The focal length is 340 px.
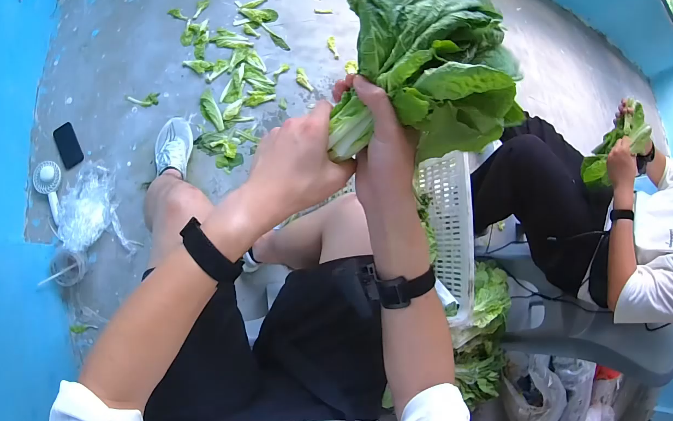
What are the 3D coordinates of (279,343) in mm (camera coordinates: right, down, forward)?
(-81, 201, 474)

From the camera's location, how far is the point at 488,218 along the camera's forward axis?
1079mm

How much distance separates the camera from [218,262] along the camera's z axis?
27.9 cm

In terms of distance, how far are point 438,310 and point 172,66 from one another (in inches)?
40.20

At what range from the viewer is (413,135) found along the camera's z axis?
32.1 cm

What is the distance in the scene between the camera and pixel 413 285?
1.123ft

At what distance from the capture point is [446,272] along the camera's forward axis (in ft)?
3.101

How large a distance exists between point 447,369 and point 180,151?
0.801 m

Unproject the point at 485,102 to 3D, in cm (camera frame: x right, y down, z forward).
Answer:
(14.9, -10.4, 29.5)

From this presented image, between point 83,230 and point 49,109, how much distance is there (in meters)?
0.453

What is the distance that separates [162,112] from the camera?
0.891 meters

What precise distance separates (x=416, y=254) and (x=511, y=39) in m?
1.993

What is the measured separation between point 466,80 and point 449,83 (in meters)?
0.015

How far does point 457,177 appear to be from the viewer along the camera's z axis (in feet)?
2.961

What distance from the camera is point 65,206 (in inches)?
26.28

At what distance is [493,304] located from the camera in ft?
2.760

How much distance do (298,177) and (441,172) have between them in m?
0.760

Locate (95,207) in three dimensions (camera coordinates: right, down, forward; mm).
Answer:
(-654, -10, 747)
